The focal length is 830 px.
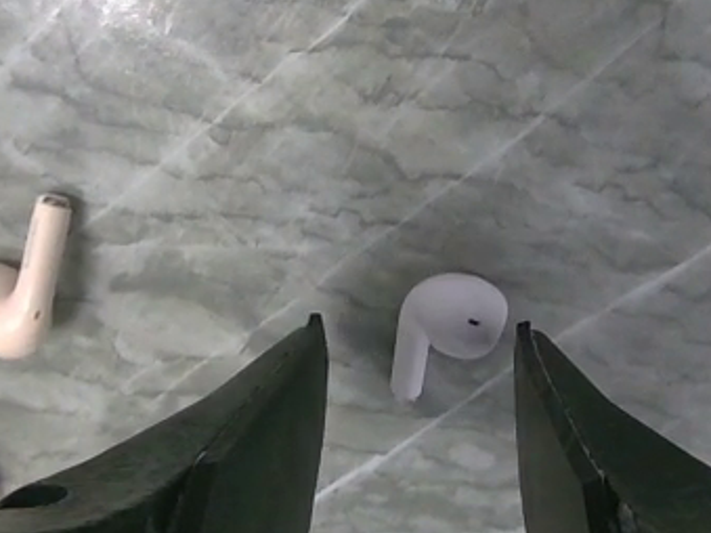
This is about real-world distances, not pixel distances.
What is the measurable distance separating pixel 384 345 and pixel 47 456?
0.252 ft

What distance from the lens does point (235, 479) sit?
9.2 cm

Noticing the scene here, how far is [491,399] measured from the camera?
168 mm

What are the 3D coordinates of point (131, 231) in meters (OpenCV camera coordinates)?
(-0.040, -0.006, 0.154)

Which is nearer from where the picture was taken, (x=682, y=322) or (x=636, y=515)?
(x=636, y=515)

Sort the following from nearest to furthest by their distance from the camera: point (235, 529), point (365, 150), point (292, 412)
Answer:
point (235, 529) → point (292, 412) → point (365, 150)

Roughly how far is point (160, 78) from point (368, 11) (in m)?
0.036

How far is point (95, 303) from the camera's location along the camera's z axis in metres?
0.162

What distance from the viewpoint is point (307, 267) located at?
156mm

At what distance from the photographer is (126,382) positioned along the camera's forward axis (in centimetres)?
17.1

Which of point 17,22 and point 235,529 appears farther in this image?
point 17,22

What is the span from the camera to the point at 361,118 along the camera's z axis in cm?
14.1

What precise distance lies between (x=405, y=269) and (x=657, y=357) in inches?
2.14

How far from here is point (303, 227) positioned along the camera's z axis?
0.498ft

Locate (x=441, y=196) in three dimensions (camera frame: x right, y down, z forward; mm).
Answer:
(16, -13, 147)

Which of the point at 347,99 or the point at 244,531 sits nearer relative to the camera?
the point at 244,531

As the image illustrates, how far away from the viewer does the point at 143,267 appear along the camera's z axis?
0.158 m

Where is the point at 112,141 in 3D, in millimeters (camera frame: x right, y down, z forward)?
(-41, -21, 146)

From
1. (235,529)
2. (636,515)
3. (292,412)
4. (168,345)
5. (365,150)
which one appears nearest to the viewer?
(636,515)

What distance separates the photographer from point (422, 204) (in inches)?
5.82

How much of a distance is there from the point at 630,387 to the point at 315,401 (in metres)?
0.068

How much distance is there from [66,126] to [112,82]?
12 millimetres

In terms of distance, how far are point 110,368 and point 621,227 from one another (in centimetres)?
10.3
